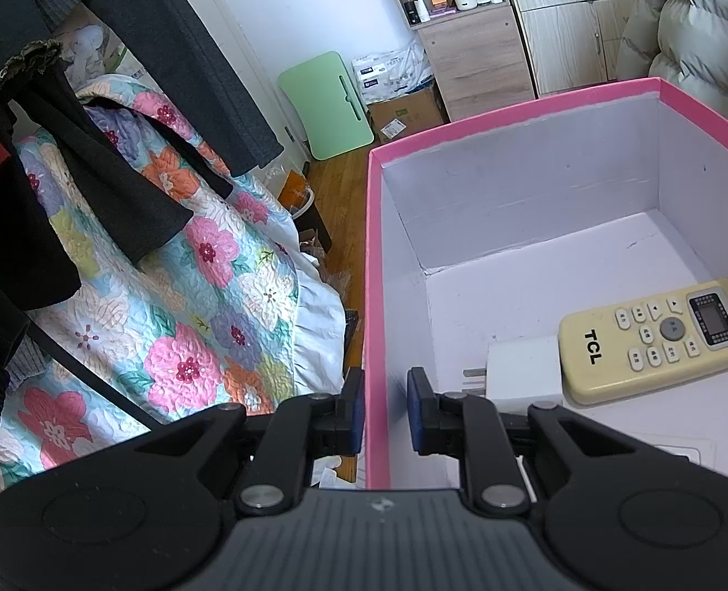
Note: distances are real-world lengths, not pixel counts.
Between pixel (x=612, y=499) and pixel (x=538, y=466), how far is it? 27 millimeters
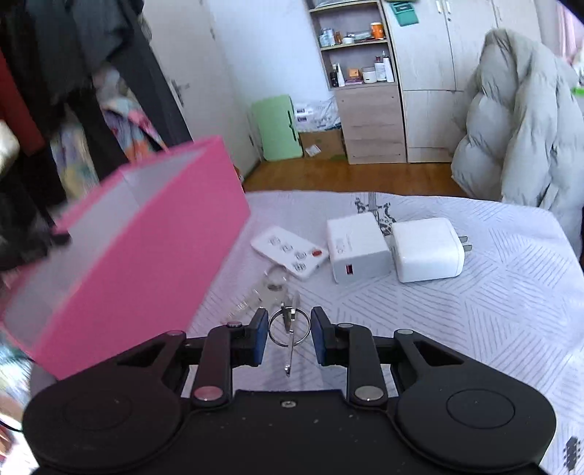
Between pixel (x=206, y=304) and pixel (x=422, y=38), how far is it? 1844 millimeters
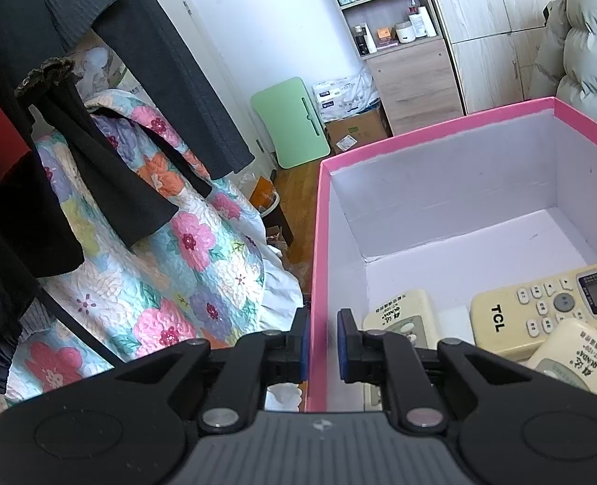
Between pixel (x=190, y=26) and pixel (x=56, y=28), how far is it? 1511 millimeters
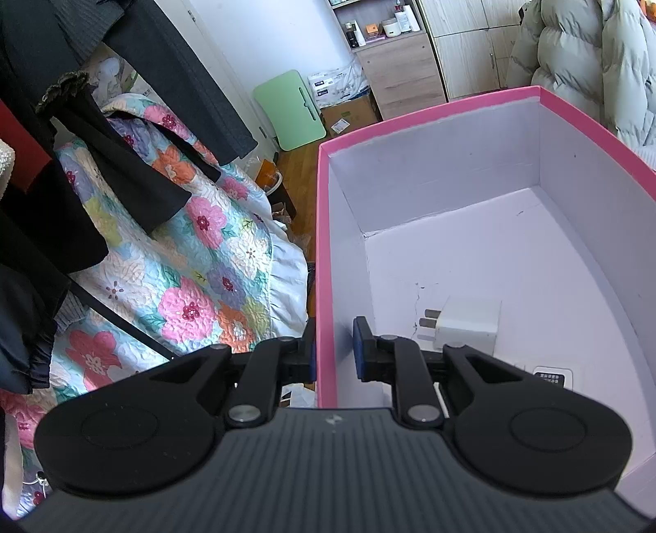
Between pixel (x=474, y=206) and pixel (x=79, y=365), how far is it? 662 millimeters
